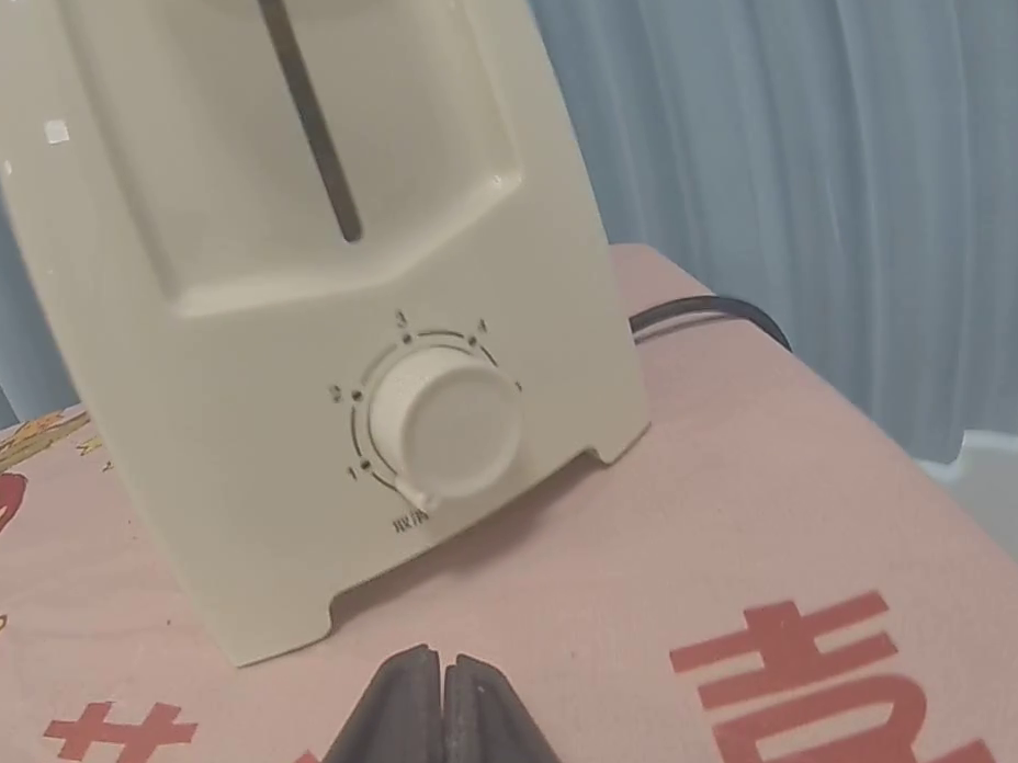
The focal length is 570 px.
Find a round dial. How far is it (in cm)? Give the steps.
Pixel: (443, 412)
Edges: (381, 379), (510, 465)
Apparent size = √((510 − 381)² + (465 − 379)²) = 155 px
Physical size ≈ 3.3 cm
Distance from the camera = focal length × physical size ÷ apparent size = 570 × 3.3 ÷ 155 = 12.1 cm
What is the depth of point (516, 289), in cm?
13.1
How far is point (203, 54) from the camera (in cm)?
9.7
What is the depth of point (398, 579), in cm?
13.4
